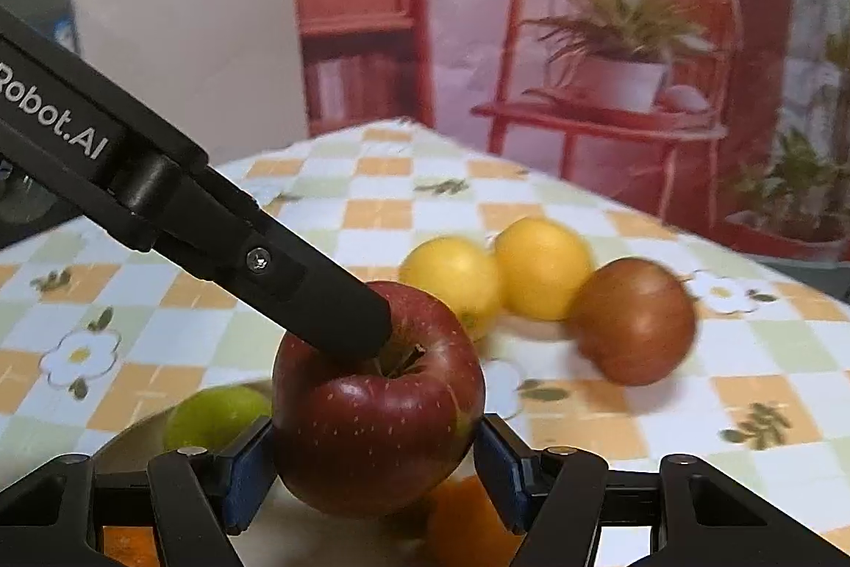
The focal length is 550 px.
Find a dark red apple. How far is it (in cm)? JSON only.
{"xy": [368, 437], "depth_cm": 12.1}
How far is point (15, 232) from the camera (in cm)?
94.2
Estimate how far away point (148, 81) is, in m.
1.18
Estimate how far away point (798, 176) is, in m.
0.81
